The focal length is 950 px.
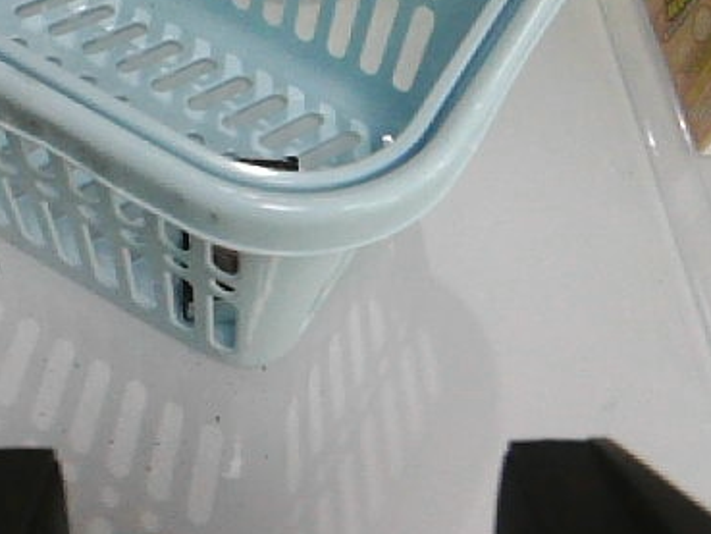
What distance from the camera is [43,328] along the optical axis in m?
0.415

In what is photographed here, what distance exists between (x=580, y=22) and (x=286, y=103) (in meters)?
0.191

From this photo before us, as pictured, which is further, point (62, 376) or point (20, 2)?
point (20, 2)

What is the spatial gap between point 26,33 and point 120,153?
0.910ft

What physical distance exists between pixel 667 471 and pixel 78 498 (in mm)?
256

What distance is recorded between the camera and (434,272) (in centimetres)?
46.6

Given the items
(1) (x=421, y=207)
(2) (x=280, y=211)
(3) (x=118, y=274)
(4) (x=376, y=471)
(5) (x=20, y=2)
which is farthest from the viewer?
(5) (x=20, y=2)

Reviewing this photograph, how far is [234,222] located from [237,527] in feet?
0.604

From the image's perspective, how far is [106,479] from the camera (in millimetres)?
388

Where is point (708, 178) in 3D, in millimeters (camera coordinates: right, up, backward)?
(184, 47, -524)

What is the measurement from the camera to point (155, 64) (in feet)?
1.609

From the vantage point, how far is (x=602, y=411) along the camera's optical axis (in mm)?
445

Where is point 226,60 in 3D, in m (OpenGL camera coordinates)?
(-0.068, 0.110, -0.499)

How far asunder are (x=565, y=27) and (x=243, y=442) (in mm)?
313

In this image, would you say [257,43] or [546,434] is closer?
[546,434]

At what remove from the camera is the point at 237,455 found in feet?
1.324

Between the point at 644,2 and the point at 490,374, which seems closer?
the point at 490,374

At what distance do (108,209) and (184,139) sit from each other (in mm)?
89

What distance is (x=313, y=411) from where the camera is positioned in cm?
42.0

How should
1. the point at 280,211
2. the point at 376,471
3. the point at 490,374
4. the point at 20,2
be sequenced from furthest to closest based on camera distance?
1. the point at 20,2
2. the point at 490,374
3. the point at 376,471
4. the point at 280,211

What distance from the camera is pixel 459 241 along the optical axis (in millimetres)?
477

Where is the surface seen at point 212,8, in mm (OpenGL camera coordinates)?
(-76, 137, -498)

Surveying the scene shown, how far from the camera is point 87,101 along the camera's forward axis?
0.833 ft
